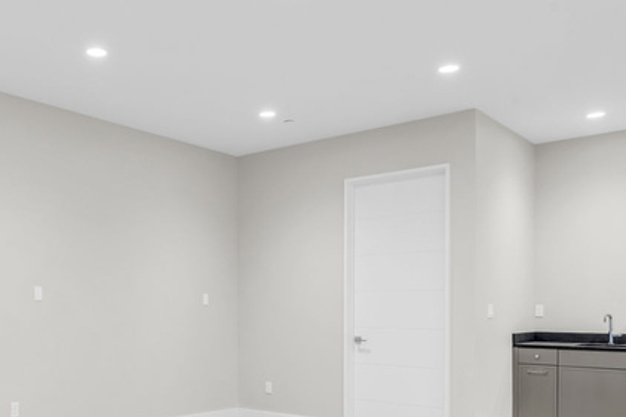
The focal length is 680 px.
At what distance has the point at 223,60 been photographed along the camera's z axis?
4701 millimetres

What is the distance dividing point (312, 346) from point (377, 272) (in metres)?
0.97

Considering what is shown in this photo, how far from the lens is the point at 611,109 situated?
6.28 metres

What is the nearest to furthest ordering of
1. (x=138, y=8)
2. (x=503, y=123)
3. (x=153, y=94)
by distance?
1. (x=138, y=8)
2. (x=153, y=94)
3. (x=503, y=123)

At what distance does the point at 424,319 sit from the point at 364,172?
1455 millimetres

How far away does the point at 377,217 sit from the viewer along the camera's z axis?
6.59m

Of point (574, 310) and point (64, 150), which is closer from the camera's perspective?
point (64, 150)

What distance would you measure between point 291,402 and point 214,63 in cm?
359

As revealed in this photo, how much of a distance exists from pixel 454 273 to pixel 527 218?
1.35m

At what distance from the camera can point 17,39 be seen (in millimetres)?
4098

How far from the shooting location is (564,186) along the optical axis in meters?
7.19

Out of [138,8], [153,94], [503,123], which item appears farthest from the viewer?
[503,123]

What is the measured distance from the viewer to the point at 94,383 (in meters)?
5.51

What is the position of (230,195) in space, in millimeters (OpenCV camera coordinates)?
(-914, -127, 7398)

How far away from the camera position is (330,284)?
265 inches

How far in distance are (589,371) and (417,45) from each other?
11.3 ft

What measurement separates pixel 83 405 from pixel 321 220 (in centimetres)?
289

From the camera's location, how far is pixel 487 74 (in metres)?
5.26

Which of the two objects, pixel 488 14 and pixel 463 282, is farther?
pixel 463 282

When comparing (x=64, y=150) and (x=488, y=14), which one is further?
(x=64, y=150)

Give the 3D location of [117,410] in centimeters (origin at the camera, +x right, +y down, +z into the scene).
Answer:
(-173, 180, 571)

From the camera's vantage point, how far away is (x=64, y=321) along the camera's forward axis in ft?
17.4

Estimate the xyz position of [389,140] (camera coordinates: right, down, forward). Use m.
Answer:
(0.62, -0.57, 6.54)
